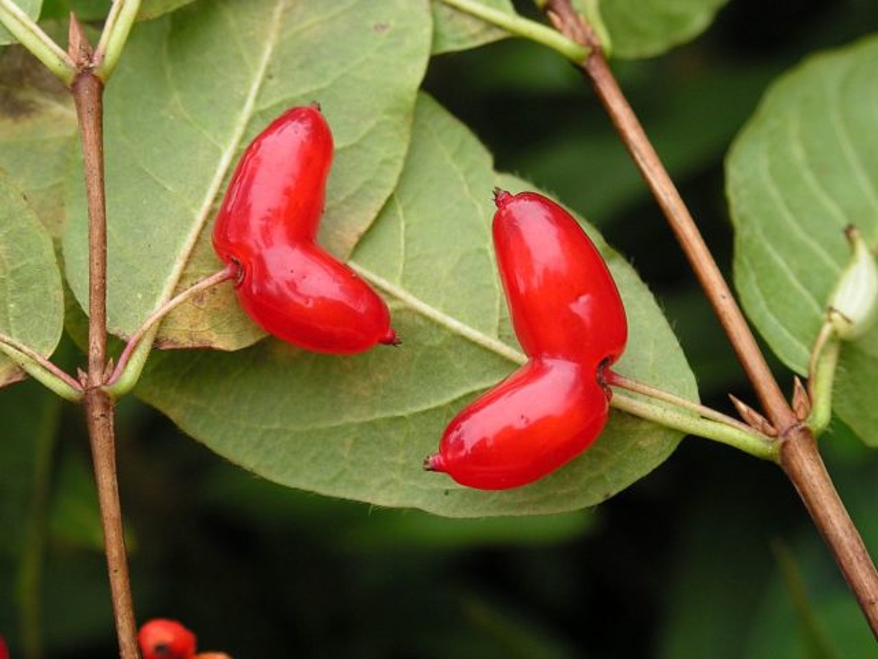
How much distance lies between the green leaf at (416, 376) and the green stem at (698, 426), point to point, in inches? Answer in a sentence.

The estimated distance from the green stem at (698, 426) to the green leaf at (416, 376) is 0.9 inches.

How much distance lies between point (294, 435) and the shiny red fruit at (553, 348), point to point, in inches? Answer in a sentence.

The estimated distance from the shiny red fruit at (553, 348) to point (294, 435) is 1.0 inches.

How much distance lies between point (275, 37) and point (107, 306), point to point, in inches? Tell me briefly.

The estimated distance from point (107, 306) to point (275, 37) is 1.1 inches.

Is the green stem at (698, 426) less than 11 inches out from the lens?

Yep.

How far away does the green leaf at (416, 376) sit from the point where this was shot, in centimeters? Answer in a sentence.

Measured from the camera, the green leaf at (416, 376) is 14.9 centimeters away.

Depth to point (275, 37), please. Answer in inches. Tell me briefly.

The camera is separated from point (275, 37) by 6.0 inches.

